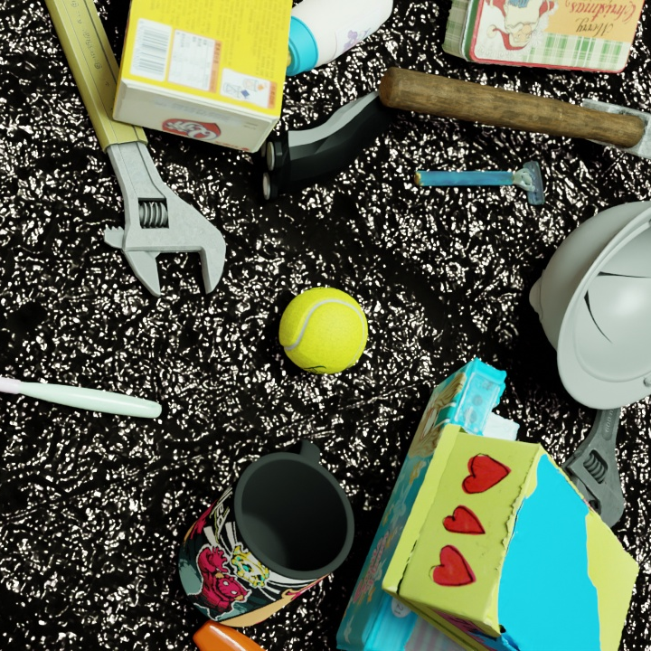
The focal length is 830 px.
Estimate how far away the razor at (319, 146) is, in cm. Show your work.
Opposite edges: (262, 175), (393, 115)
Physical span across the view ~ 11.5 cm
Apparent span = sqrt((393 - 262)**2 + (175 - 115)**2) = 144 px
Depth = focal length * physical span / apparent span = 830 * 11.5 / 144 = 66.3 cm
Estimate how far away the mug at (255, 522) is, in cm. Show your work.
Opposite edges: (184, 590), (339, 483)
Physical span across the view ~ 12.6 cm
Apparent span = sqrt((339 - 184)**2 + (590 - 483)**2) = 188 px
Depth = focal length * physical span / apparent span = 830 * 12.6 / 188 = 55.6 cm
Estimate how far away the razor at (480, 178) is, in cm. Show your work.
Opposite edges: (417, 184), (540, 174)
Physical span across the view ~ 11.2 cm
Apparent span = sqrt((540 - 417)**2 + (184 - 174)**2) = 123 px
Depth = focal length * physical span / apparent span = 830 * 11.2 / 123 = 75.6 cm
